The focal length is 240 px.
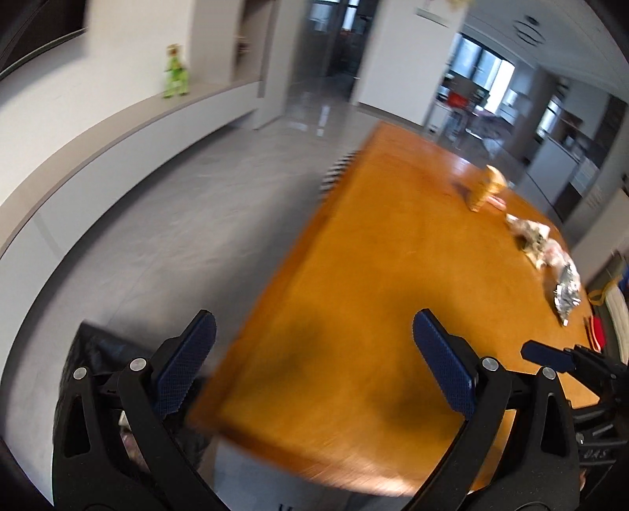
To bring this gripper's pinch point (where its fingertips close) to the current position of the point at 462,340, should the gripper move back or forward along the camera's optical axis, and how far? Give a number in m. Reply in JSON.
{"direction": "back", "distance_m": 0.052}

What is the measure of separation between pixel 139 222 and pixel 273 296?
0.861 m

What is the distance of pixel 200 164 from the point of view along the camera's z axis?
3.424 feet

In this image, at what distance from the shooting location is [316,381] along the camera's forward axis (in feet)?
0.562

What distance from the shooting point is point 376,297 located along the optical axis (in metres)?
0.235

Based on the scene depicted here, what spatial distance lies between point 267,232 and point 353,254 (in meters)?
0.638

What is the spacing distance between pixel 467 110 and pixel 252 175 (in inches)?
127.00

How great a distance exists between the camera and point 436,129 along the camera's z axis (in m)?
2.310

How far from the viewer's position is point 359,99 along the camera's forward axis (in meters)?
2.226

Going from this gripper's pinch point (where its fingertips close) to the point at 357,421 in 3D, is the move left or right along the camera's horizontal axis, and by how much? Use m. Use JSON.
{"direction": "right", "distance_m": 0.033}

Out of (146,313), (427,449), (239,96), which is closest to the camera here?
(427,449)

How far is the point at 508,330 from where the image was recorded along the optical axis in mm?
242

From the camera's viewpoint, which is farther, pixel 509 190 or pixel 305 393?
pixel 509 190

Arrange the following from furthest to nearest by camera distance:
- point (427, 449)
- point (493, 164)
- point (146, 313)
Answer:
point (493, 164), point (146, 313), point (427, 449)

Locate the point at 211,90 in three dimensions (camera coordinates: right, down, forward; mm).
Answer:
(-455, -712, 815)

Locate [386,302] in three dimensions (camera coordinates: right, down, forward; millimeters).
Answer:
(71, 48, 234)

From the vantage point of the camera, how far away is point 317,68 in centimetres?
285.2

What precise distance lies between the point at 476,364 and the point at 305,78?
3542mm

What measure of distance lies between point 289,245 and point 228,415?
71.6 centimetres

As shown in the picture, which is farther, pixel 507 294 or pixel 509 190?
pixel 509 190

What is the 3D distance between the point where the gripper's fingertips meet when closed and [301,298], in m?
0.087

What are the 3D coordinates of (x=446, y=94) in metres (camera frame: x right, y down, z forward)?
(1.696, -2.061, 2.319)

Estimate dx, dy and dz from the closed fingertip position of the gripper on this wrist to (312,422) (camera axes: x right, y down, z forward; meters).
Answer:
(-0.002, 0.090, 0.019)

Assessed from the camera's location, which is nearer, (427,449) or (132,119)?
(427,449)

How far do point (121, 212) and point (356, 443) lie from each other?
3.576 ft

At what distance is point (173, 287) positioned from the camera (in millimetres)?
648

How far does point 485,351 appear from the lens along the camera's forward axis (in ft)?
0.709
